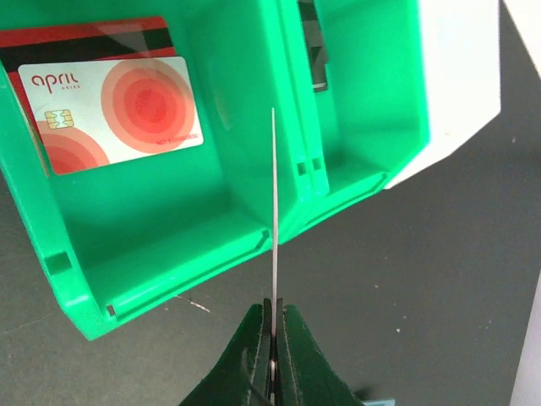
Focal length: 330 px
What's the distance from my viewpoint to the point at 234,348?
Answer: about 6.7 centimetres
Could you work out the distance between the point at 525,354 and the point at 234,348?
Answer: about 89.1 centimetres
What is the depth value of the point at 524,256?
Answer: about 62.8 centimetres
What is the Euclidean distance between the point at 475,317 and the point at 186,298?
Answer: about 49.5 centimetres
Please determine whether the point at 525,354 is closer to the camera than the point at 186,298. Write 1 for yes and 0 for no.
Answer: 0
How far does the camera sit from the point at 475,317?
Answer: about 52.0 centimetres
